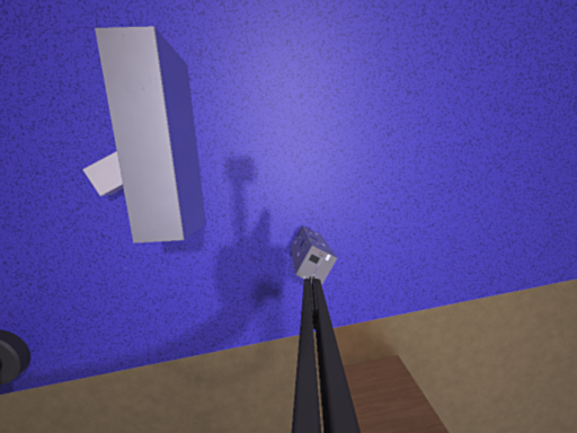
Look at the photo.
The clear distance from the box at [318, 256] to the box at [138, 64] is 137 mm.
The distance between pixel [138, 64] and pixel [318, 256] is 278 mm.
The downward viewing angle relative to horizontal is 79°.
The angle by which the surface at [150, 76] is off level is 0°.
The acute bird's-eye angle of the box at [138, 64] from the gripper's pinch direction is 87°.
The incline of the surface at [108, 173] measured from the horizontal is 0°.
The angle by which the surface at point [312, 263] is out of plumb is 90°.
